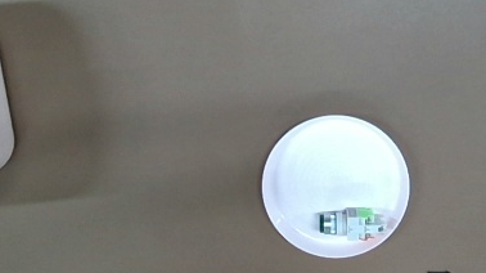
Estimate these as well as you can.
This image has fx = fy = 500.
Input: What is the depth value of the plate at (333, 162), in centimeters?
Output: 63.1 centimeters
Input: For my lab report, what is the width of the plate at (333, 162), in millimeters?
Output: 181 millimeters
